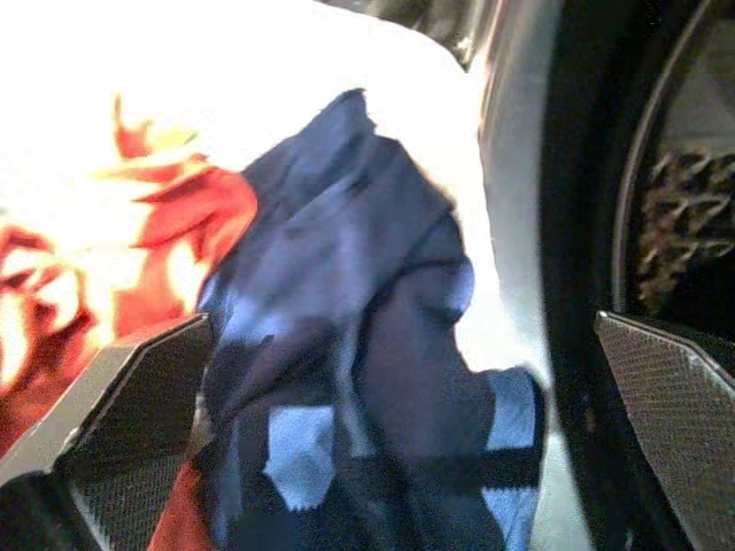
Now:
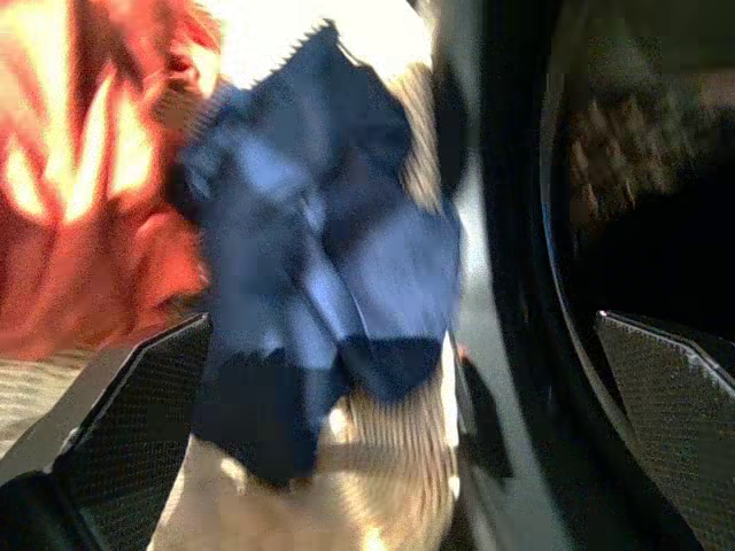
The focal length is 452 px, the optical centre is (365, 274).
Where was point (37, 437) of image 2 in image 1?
on the gripper
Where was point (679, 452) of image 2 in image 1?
on the gripper
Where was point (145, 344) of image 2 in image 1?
on the gripper
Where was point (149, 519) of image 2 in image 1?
on the gripper
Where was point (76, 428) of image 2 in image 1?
on the gripper
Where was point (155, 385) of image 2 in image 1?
on the gripper
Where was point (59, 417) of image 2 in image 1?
on the gripper
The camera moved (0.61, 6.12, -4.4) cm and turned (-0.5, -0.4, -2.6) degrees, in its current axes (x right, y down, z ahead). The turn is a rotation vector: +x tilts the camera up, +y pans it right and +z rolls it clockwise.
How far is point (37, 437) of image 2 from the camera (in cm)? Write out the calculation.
Same point in image 1: it moves with the camera, so can't triangulate
Depth ≈ 6.1 cm
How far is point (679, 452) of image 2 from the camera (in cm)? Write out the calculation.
Same point in image 1: it moves with the camera, so can't triangulate
Depth ≈ 7.8 cm
